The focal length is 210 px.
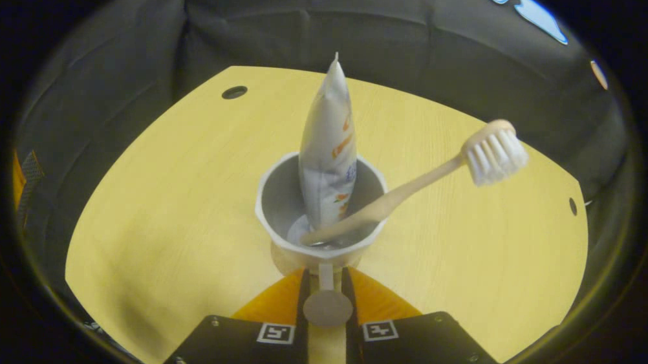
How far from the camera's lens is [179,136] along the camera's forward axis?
27.5cm

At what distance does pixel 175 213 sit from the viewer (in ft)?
0.672

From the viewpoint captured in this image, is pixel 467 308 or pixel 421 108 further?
pixel 421 108

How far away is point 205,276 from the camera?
0.553 feet

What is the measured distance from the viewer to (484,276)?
0.166 m

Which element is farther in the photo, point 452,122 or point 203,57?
point 203,57

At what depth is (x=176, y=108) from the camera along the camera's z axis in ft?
1.051

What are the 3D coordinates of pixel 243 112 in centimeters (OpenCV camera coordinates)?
(-13.1, -12.8, 30.3)

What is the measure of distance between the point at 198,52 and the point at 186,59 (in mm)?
54

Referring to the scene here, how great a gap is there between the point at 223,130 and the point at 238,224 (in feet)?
0.555

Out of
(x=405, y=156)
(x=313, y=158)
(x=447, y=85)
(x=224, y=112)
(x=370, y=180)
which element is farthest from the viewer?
(x=447, y=85)

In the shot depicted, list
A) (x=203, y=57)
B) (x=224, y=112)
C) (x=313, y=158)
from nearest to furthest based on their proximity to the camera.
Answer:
1. (x=313, y=158)
2. (x=224, y=112)
3. (x=203, y=57)

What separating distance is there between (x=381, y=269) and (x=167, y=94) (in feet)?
2.740

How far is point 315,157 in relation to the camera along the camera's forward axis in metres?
0.101

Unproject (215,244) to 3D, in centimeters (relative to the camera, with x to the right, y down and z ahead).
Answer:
(-11.4, 7.5, 18.9)

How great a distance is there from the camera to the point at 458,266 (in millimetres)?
177

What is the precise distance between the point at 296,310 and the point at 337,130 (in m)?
0.101

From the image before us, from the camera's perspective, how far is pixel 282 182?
0.465 ft

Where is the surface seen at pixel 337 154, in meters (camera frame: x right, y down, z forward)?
(0.007, -0.015, 0.100)

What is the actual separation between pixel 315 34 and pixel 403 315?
0.564 m

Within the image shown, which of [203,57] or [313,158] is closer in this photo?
[313,158]

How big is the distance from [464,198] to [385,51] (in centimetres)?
37.4

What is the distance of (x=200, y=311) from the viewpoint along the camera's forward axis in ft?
0.472
